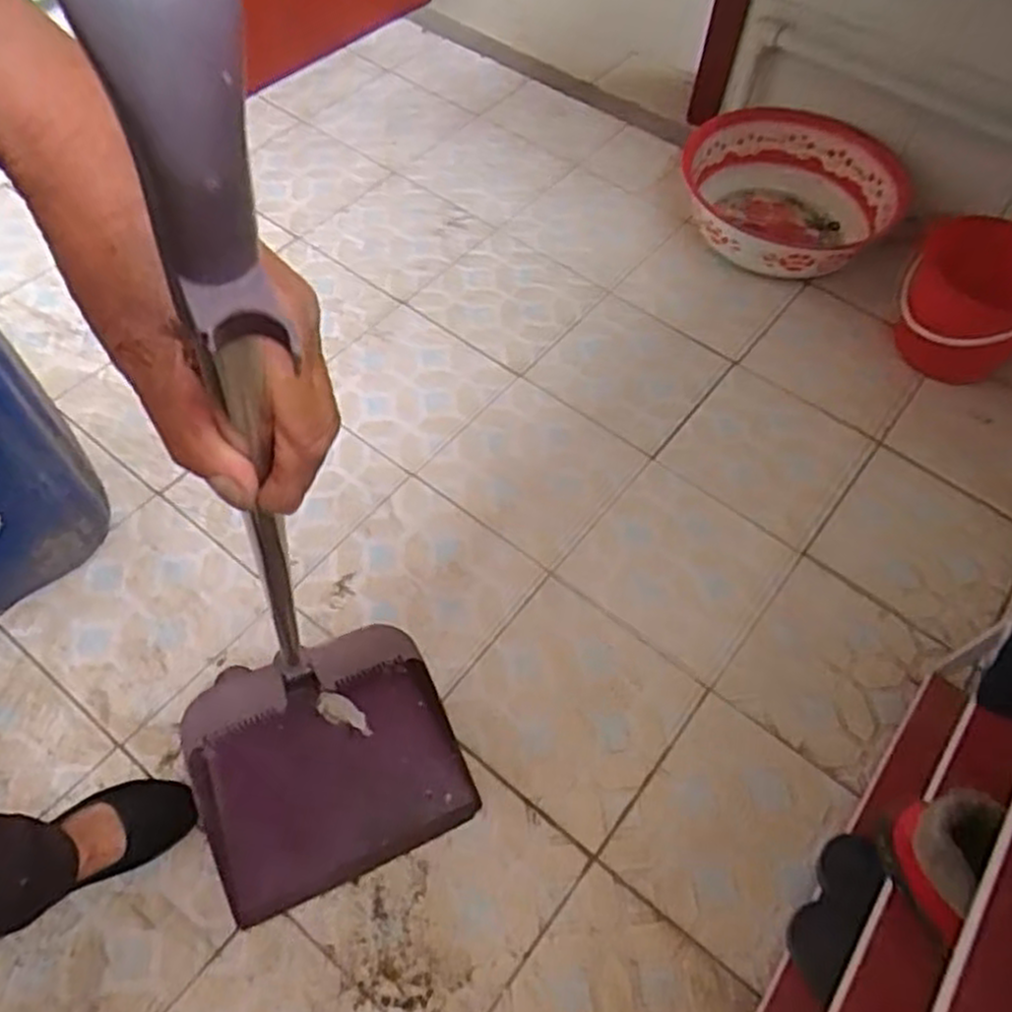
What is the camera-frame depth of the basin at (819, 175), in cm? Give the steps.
Opposite edges: (685, 189), (911, 189)
Physical size across the view ≈ 40.8 cm
Apparent size = 911 − 685 = 226 px
Focal length ≈ 770 px
Depth = focal length × physical size ÷ apparent size = 770 × 40.8 ÷ 226 = 139.0 cm
